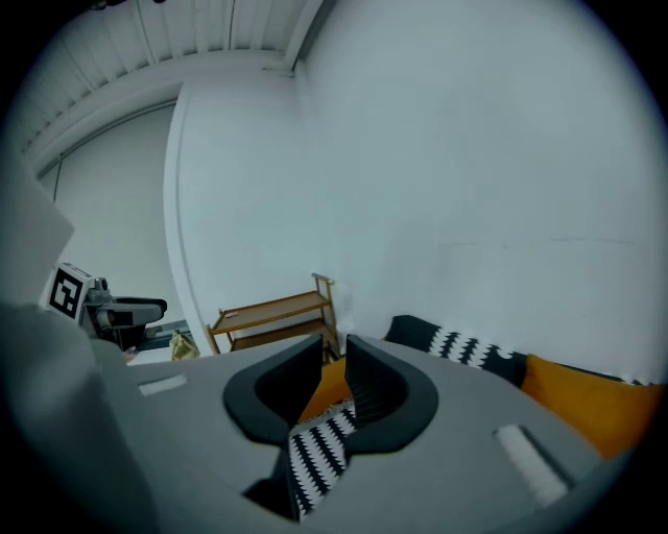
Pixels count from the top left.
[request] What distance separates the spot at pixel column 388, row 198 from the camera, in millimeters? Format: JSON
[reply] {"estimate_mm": 589}
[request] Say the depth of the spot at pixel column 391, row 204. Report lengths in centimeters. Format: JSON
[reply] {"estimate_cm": 58.3}
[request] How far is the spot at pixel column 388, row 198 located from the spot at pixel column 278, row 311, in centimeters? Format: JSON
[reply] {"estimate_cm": 77.3}
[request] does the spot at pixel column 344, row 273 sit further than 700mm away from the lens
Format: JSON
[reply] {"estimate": true}
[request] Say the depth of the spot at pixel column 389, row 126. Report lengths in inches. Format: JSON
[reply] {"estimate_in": 18.8}
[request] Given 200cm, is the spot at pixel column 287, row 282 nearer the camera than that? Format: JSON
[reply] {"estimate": true}
